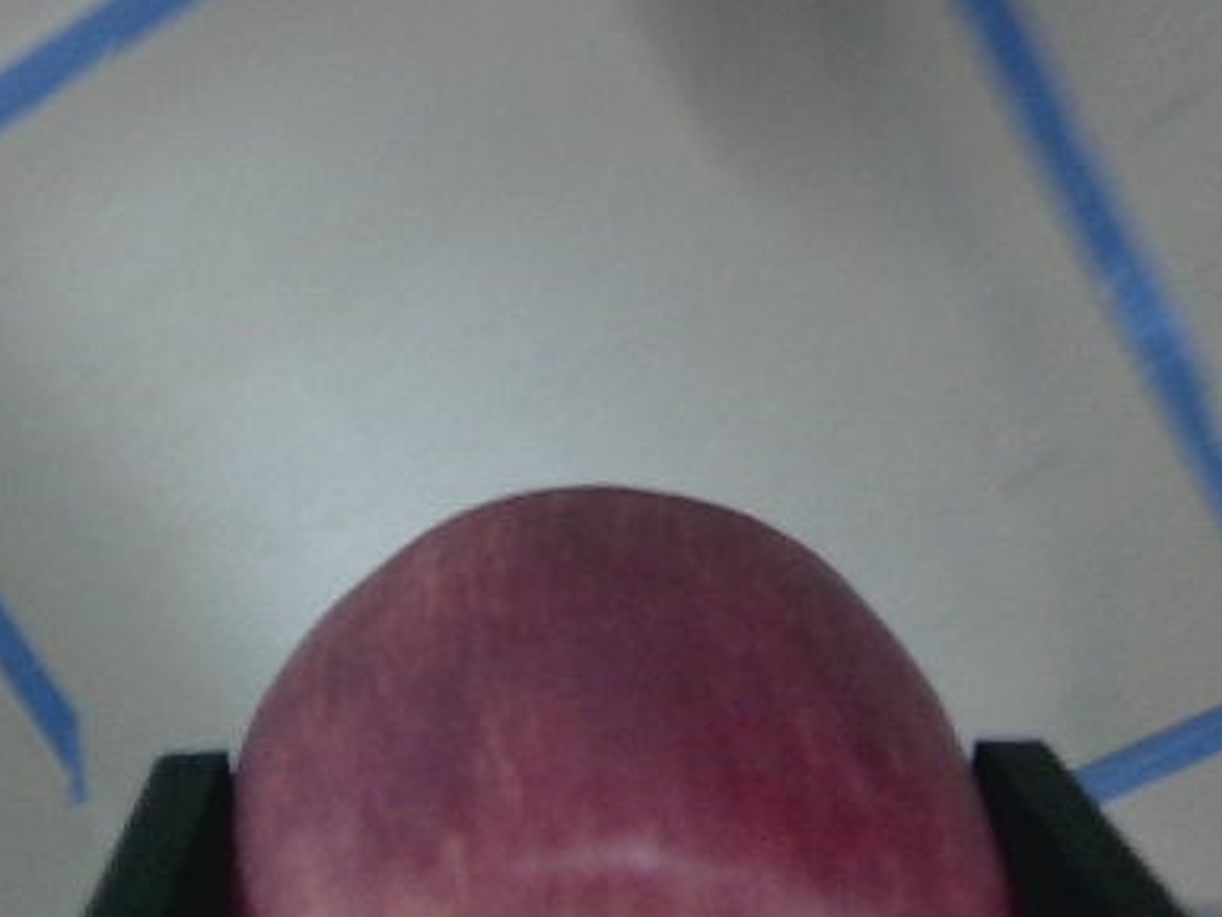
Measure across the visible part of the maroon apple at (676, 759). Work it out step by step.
True size ≈ 6.9 cm
Edge pixels: (240, 759), (962, 759)
Size in the image = 962 - 240 = 722 px
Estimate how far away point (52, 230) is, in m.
0.300
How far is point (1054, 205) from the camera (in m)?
0.279
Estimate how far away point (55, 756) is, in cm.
33.0
